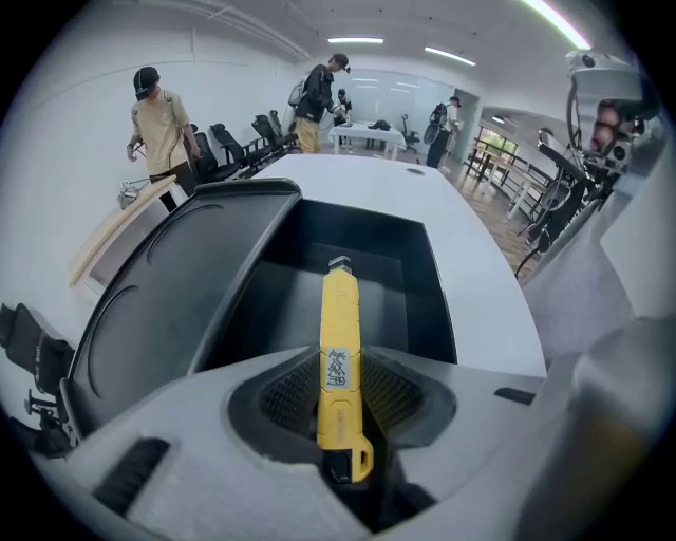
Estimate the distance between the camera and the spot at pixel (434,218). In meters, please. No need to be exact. 0.27 m
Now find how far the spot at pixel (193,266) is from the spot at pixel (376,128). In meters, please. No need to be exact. 2.27 m
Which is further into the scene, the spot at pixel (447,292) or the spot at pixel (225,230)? the spot at pixel (447,292)
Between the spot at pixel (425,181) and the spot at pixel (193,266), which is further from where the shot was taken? the spot at pixel (425,181)
